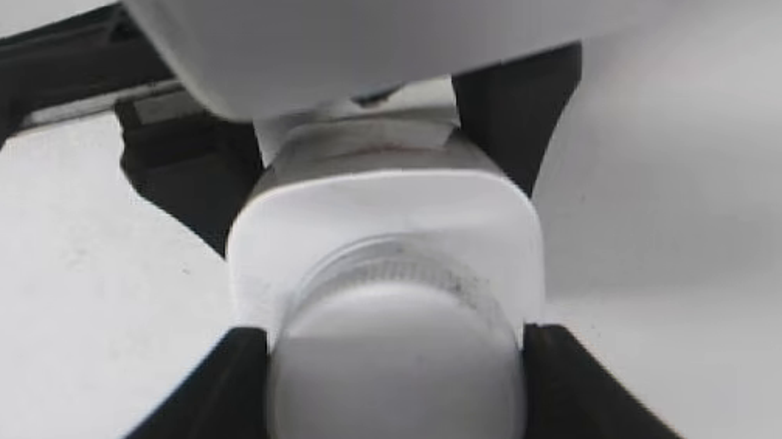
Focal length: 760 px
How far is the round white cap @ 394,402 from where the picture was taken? 106 mm
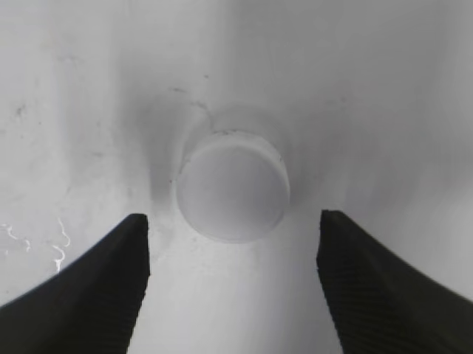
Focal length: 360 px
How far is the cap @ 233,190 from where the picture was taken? 121 mm
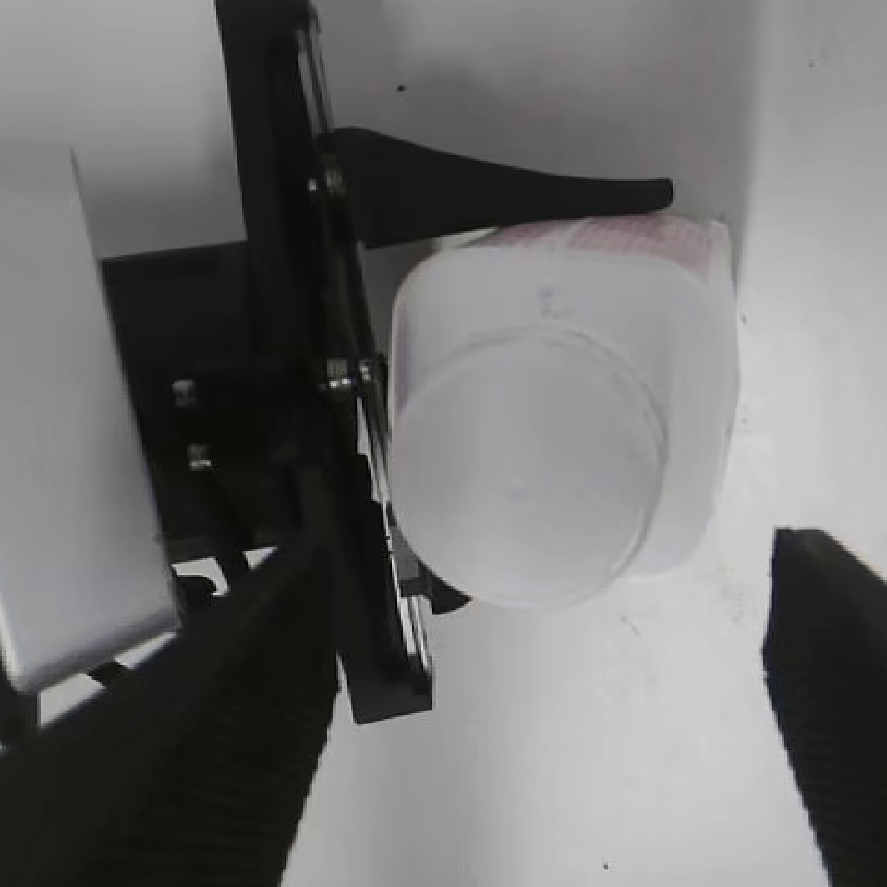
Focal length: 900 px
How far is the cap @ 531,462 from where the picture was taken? 122 mm
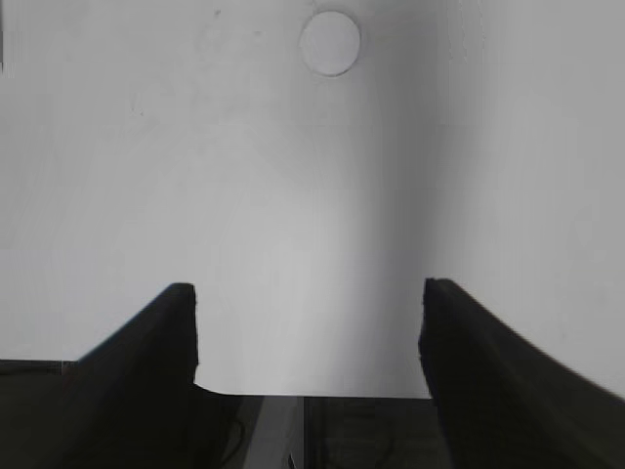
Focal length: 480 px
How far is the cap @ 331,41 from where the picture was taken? 316 mm
